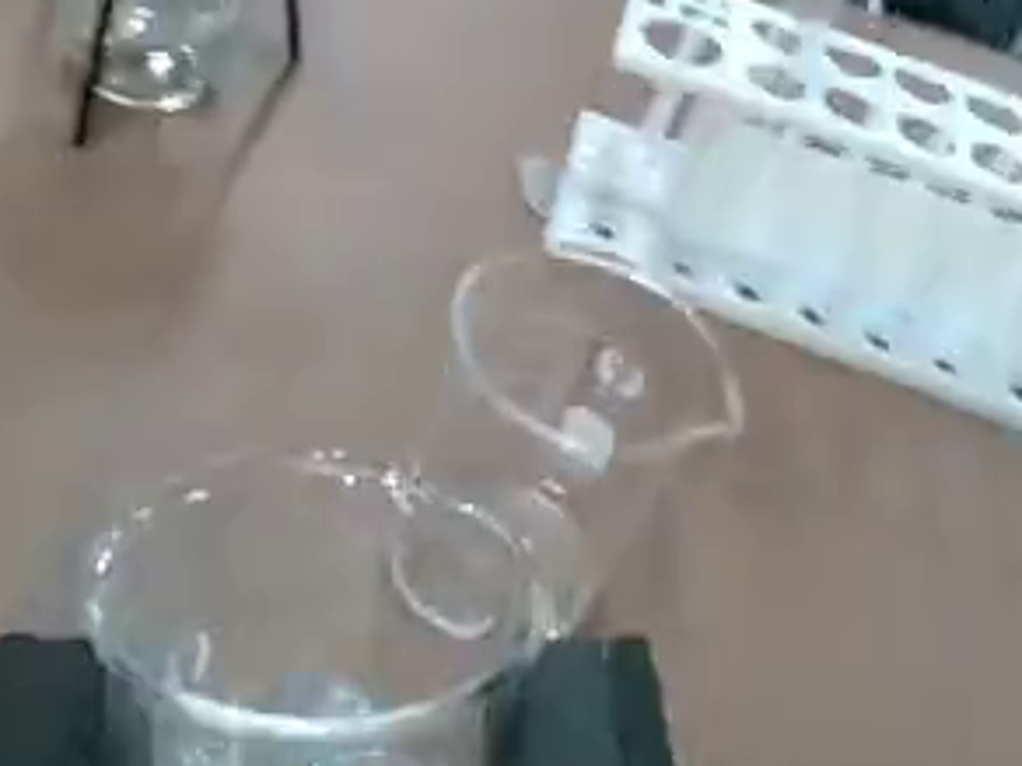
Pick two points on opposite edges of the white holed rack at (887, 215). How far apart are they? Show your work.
Actual size ≈ 11.7 cm
Edge pixels: (835, 357), (943, 73)
Apparent size = √((943 - 835)² + (357 - 73)²) = 304 px
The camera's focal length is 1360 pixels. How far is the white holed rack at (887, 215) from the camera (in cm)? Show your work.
Depth = focal length × actual size / apparent size = 1360 × 11.7 / 304 = 52.3 cm
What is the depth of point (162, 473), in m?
0.421
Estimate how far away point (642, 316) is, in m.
0.527
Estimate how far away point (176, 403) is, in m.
0.443
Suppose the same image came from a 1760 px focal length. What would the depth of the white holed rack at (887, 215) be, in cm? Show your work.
Depth = focal length × actual size / apparent size = 1760 × 11.7 / 304 = 67.7 cm
